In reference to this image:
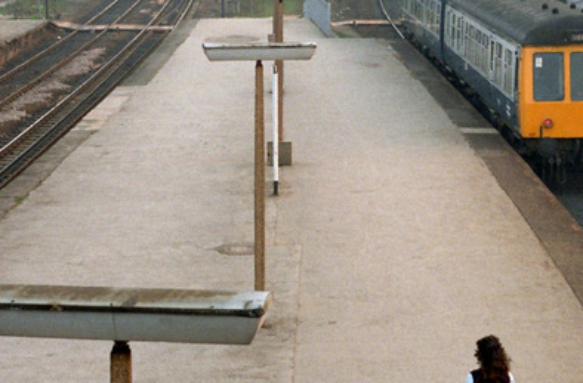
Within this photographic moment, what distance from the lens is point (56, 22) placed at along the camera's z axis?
54.0 meters

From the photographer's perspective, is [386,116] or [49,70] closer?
[386,116]

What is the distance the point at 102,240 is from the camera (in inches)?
664

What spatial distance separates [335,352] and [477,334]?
150 cm

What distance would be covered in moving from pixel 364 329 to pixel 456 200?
21.4 feet

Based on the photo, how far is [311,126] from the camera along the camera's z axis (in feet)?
86.6

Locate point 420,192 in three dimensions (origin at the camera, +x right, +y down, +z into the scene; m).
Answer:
(1.89, 0.02, 19.91)

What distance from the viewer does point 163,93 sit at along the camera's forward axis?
106 feet

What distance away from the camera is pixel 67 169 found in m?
22.1

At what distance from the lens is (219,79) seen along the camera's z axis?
35123mm

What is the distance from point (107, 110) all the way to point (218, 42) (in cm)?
1599

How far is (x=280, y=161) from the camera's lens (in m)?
22.0

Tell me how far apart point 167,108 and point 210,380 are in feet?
60.4

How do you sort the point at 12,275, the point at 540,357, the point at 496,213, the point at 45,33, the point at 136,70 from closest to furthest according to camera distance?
the point at 540,357, the point at 12,275, the point at 496,213, the point at 136,70, the point at 45,33

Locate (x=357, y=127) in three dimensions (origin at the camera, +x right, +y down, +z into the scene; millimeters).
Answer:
(1276, -1238, 26298)

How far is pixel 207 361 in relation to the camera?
1210cm

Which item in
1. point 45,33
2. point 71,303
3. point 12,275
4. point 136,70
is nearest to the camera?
point 71,303

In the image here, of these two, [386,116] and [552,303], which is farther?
[386,116]

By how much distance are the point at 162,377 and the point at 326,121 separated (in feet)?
52.0

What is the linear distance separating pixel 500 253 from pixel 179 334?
1051 centimetres

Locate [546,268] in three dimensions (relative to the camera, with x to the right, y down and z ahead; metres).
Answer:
(2.90, 0.87, 15.59)

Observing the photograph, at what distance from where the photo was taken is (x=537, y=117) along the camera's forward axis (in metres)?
21.9

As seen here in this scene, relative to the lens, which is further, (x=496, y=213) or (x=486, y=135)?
(x=486, y=135)
